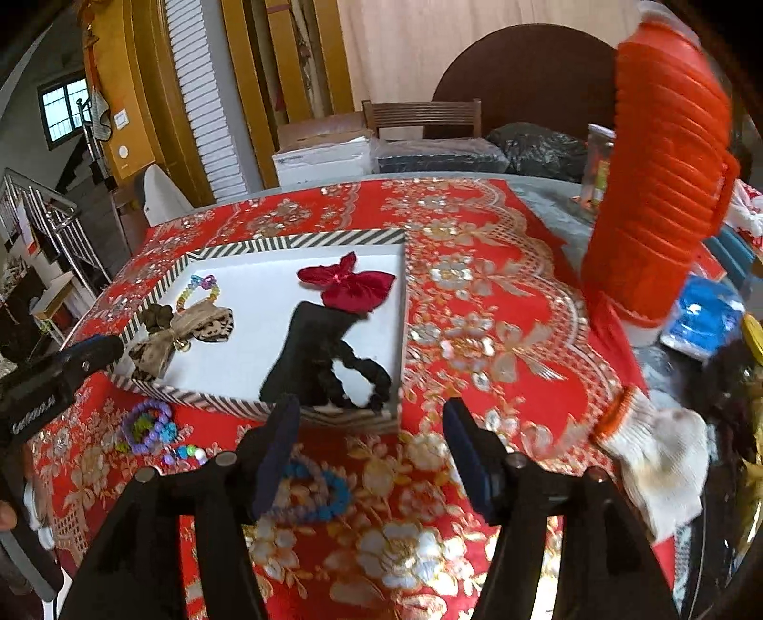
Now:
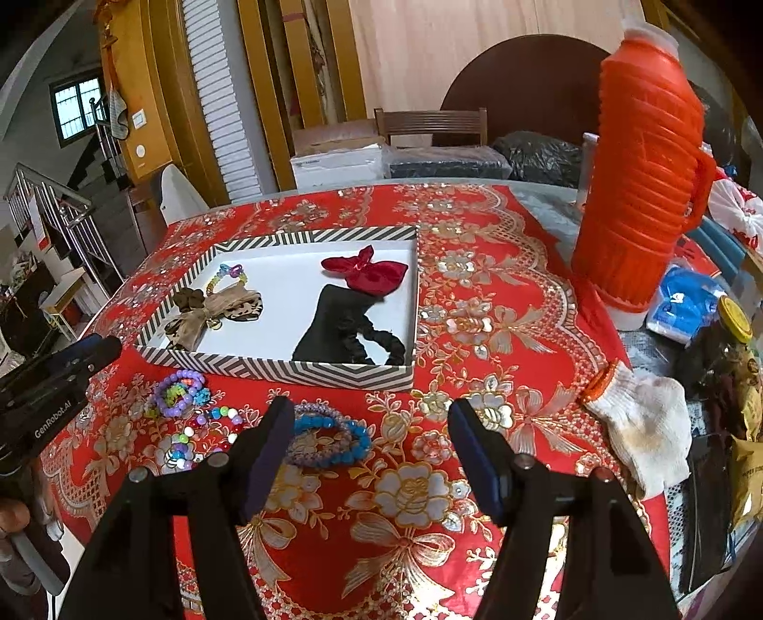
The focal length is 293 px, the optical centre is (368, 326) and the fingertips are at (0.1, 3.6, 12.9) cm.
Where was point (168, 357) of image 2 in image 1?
[134, 385]
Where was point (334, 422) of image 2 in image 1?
[309, 473]
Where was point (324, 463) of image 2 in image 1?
[299, 518]
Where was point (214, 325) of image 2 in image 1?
[182, 347]
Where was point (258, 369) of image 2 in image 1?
[223, 406]
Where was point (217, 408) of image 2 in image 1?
[184, 447]
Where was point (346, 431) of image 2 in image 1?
[323, 484]
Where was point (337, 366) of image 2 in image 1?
[309, 410]
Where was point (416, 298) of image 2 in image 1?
[405, 314]
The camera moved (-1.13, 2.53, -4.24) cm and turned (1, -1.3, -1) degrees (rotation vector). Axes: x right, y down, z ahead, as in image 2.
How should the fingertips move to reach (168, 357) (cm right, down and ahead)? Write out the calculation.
In image 1: (134, 385)
Lens distortion: too large to triangulate
Depth by eye ≈ 26.4 cm
Right of the camera ≈ -21.9 cm
Down from the camera ≈ 3.4 cm
From the fingertips = (right, down, depth) - fingertips = (-21.9, 3.4, 26.4) - (0.1, 3.6, 12.9) = (-22.0, -0.2, 13.5) cm
Is that point where the fingertips would close? no
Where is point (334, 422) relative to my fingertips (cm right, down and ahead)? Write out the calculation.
In image 1: (309, 473)
Lens distortion: too large to triangulate
Depth by eye ≈ 21.7 cm
Right of the camera ≈ -2.6 cm
Down from the camera ≈ 7.5 cm
From the fingertips = (right, down, depth) - fingertips = (-2.6, 7.5, 21.7) - (0.1, 3.6, 12.9) = (-2.7, 3.9, 8.8) cm
Is that point where the fingertips would close? no
